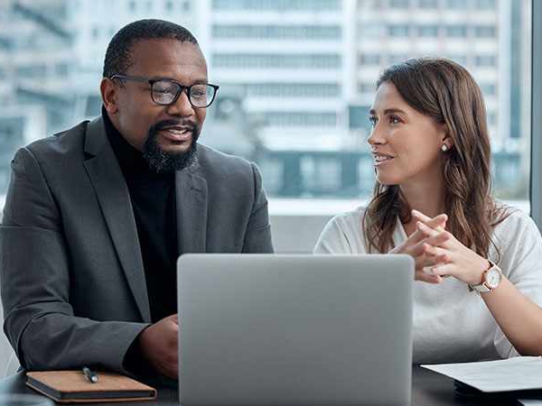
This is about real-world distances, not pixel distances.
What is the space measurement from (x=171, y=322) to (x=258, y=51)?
63.3 inches

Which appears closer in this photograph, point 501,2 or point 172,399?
point 172,399

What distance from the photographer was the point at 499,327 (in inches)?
72.5

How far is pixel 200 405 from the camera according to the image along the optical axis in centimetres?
110

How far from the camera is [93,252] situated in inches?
71.2

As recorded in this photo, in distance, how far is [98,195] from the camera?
72.7 inches

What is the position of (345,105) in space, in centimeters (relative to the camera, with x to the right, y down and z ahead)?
(31, -41, 277)

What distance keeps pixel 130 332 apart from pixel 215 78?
151 centimetres

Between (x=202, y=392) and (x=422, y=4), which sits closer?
(x=202, y=392)

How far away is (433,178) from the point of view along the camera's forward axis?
6.76ft

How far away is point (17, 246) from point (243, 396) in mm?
907

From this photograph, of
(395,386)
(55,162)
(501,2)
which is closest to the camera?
(395,386)

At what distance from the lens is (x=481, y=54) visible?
2729 millimetres

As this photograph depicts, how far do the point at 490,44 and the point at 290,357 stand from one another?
207 centimetres

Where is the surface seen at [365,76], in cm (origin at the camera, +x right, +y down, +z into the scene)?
(39, -52, 276)

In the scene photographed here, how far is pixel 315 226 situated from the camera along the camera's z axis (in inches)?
109

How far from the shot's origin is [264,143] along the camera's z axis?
2.77 m

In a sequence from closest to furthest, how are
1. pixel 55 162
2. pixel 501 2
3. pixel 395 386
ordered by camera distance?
pixel 395 386 → pixel 55 162 → pixel 501 2

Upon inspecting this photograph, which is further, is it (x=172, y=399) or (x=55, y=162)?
(x=55, y=162)

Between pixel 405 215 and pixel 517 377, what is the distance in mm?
867

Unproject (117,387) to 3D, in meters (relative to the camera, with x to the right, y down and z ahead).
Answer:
(-0.28, 0.34, 1.25)

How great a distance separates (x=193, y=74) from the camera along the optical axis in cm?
190

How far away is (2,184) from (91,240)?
1147mm
